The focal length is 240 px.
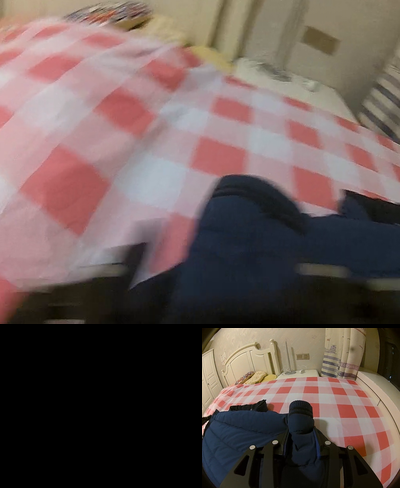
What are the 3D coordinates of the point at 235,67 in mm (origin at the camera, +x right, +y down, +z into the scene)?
(135, -370, 894)

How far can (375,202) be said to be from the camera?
0.717ft

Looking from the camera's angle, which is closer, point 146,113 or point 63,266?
point 63,266

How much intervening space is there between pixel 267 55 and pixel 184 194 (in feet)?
3.146

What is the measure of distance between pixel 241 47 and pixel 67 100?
0.934 metres

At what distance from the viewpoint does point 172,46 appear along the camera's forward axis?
37.4 cm

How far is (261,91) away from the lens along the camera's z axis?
403mm

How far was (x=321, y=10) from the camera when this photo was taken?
787 millimetres

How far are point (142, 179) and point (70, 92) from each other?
0.354ft

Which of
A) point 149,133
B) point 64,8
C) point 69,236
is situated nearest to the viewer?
point 69,236

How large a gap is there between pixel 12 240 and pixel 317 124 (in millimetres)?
416

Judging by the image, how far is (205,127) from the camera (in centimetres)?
28.3

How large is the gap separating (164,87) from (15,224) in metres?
0.236

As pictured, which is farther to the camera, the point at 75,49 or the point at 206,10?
the point at 206,10

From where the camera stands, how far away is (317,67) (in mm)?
959

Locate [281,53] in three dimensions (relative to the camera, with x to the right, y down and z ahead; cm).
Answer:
(35.2, -47.8, 94.5)

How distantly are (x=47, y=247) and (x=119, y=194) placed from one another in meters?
0.074

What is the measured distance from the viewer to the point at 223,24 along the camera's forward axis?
2.925 ft

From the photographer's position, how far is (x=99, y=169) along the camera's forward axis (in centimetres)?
17.8

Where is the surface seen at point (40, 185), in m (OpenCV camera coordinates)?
(-0.108, 0.015, 0.138)

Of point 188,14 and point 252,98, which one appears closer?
point 252,98

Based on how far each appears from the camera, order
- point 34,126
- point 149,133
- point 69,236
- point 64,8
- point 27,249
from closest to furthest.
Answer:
point 27,249, point 69,236, point 34,126, point 149,133, point 64,8

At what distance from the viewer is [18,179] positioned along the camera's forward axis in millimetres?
130
